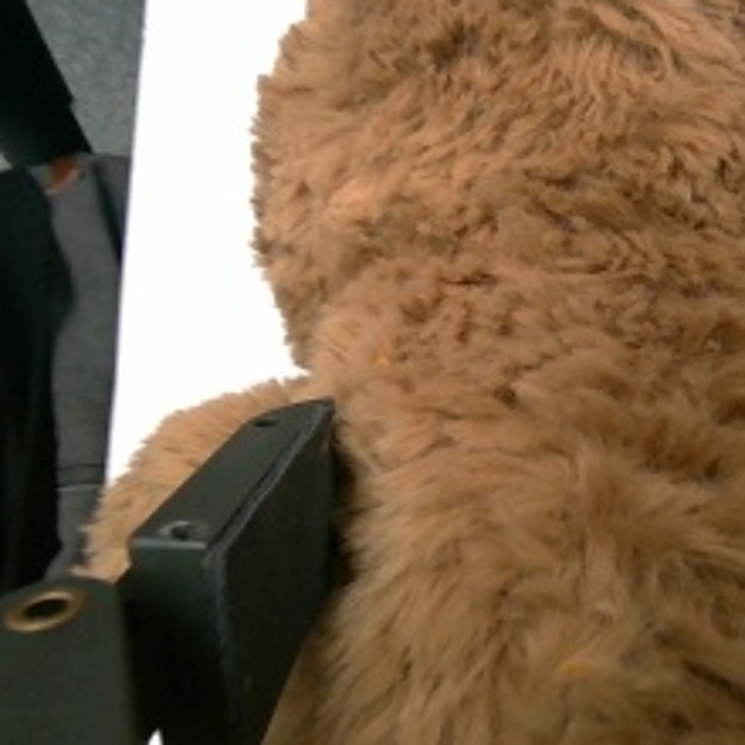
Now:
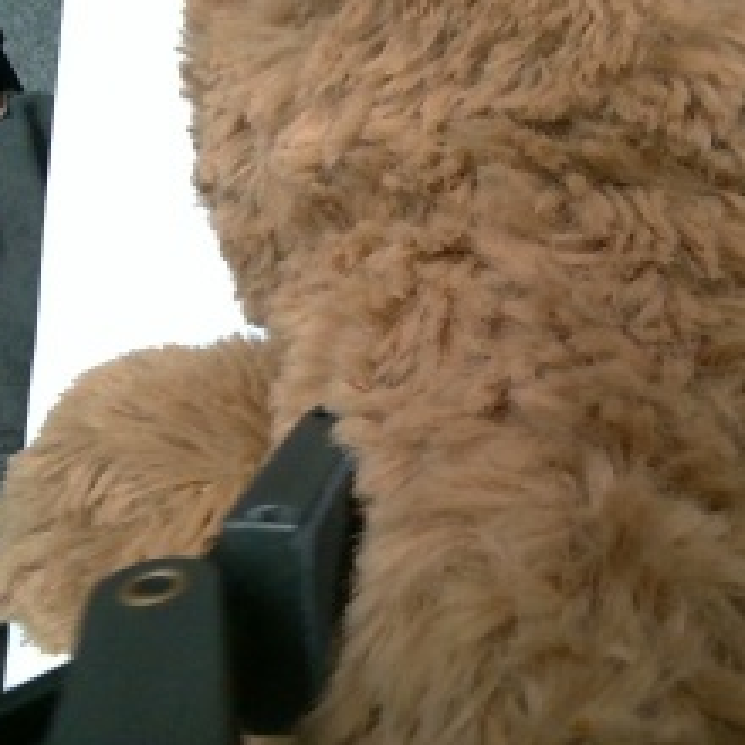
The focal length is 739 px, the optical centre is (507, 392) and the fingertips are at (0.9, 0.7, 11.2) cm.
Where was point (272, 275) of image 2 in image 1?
[318, 316]
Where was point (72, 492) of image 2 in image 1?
[136, 515]
